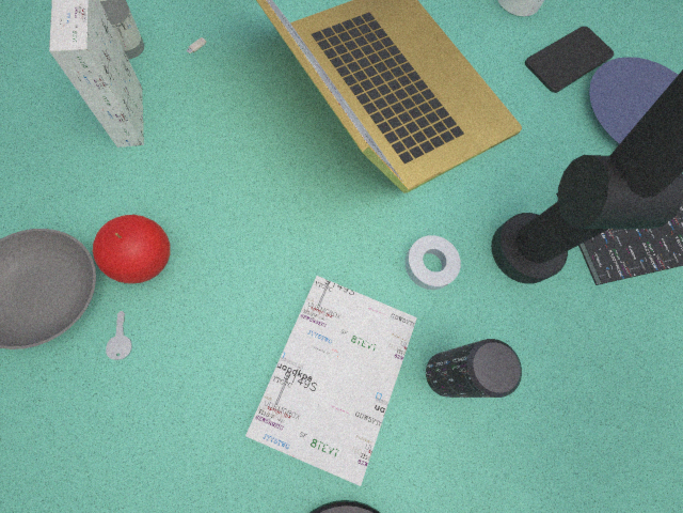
From the camera's viewpoint, the closer of the book located at (334, 381) and the laptop located at (397, 87) is the book.
The Euclidean distance from the point at (616, 310) to the point at (562, 59) measures 42.7 cm.
Looking at the can located at (475, 370) and the phone located at (569, 59), what sits nearer the lens is the can.
From the viewpoint of this photo, the point at (584, 407) is 50.5 cm away.
From the camera's viewpoint, the farther of the point at (616, 310) and the point at (207, 352) is the point at (616, 310).
As the crow flies, the laptop located at (397, 87) to the book located at (334, 381) is 44.0 cm.
The camera depth at the point at (369, 281) is 52.7 cm.
Ranking the point at (70, 77) and the point at (485, 167) by depth, the farther comes out as the point at (485, 167).
